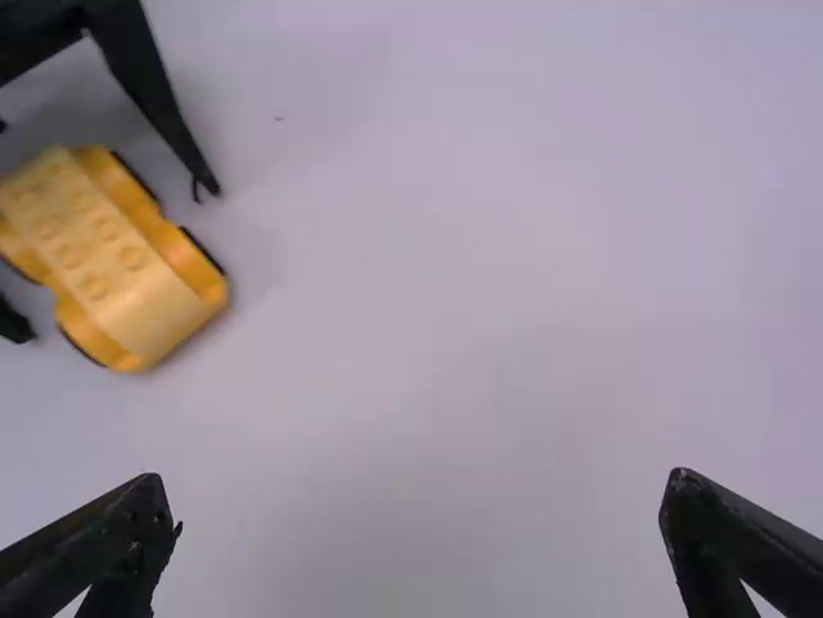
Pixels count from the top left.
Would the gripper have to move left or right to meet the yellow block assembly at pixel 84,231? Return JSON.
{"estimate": "left"}

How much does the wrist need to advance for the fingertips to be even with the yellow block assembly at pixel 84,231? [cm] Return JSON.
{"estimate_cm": 11.2}

